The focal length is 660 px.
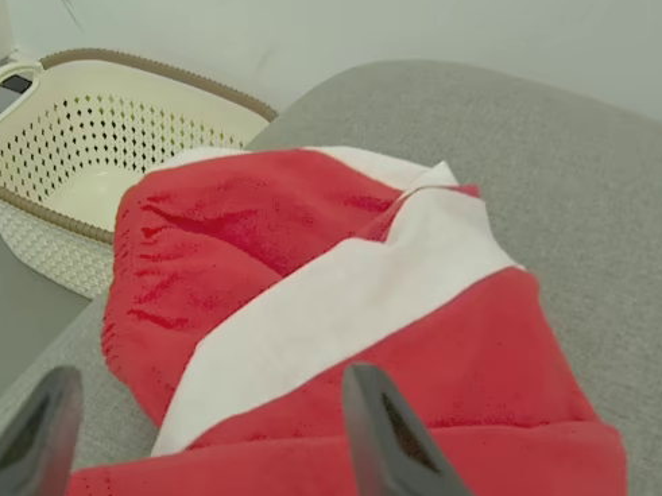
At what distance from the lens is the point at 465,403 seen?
0.558 ft

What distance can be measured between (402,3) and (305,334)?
40.7 centimetres

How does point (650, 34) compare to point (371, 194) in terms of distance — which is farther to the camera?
point (650, 34)

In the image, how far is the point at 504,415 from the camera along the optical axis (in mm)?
171

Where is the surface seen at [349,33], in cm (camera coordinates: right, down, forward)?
(1.2, -16.9, 55.3)

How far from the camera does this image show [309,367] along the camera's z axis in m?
0.168

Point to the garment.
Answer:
(341, 445)

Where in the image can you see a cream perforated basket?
[99, 142]

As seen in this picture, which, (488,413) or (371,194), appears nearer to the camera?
(488,413)

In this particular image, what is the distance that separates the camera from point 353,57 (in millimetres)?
561

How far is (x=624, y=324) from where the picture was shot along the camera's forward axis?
239 millimetres

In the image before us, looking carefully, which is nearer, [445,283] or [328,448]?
[328,448]

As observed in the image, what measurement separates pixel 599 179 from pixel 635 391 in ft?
0.345

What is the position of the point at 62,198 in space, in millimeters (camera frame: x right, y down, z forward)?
(-299, -58, 710)

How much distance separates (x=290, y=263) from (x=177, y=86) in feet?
1.577

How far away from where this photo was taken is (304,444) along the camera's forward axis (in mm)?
149

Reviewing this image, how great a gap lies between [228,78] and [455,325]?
49.8 cm

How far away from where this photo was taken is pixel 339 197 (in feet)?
0.742

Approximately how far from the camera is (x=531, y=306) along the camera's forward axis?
0.192 m
